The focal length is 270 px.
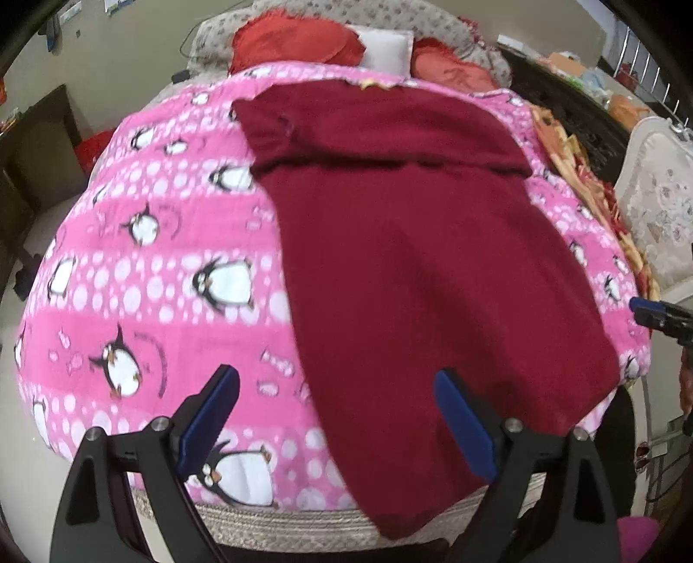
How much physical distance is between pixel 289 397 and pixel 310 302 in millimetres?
67

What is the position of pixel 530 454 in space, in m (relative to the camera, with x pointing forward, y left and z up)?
(0.049, -0.055, -0.045)

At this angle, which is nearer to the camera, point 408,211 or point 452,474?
point 452,474

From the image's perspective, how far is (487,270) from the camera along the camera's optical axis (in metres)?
0.208

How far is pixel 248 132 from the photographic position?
0.254 metres

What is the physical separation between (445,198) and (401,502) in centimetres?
27.6

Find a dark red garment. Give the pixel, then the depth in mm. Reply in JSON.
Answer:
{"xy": [415, 242], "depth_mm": 216}

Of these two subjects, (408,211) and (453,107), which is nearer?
(408,211)

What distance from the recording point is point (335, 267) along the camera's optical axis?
20.0cm

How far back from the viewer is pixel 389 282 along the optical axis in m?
0.197

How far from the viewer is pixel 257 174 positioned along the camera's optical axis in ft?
0.806

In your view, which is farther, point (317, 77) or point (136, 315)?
point (317, 77)

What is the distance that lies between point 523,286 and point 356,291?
0.165 m

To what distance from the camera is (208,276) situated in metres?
0.196

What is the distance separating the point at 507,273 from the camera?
211 mm

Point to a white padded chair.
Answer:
[658, 203]

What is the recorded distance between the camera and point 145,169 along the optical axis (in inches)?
9.08

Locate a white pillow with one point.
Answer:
[385, 47]

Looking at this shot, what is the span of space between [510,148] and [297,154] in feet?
1.003

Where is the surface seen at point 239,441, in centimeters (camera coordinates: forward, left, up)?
(14.2, 6.0, -9.1)

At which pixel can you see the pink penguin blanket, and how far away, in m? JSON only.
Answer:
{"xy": [143, 269], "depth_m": 0.187}
